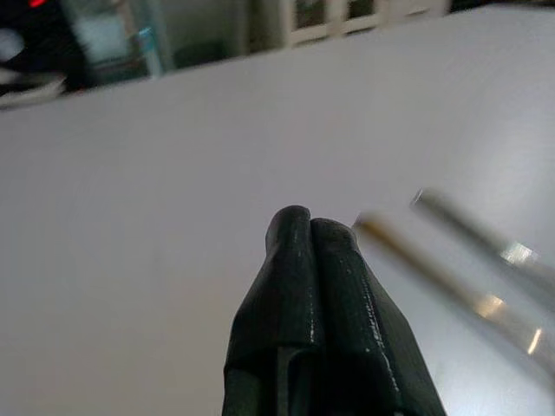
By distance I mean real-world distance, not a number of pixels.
(1) Can you estimate how far the spot at pixel [511, 334] is from the spot at pixel [323, 237]? Roughly is fine. Tell me briefly.
Solution: Straight line: 12cm.
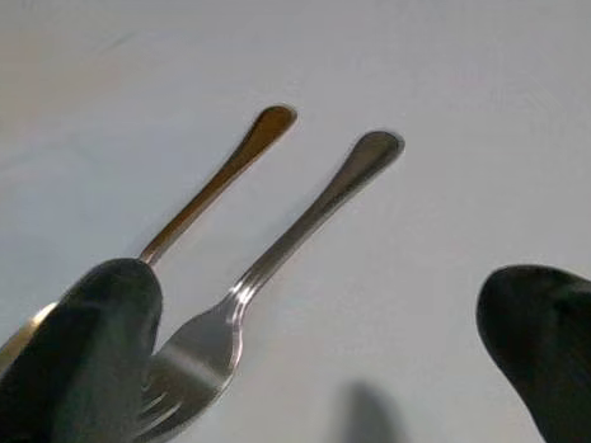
(2) Can you estimate how far the spot at pixel [182, 168] is from the spot at pixel [398, 165]? Roughly is fine. Tell me briefly.
Solution: Straight line: 8cm.
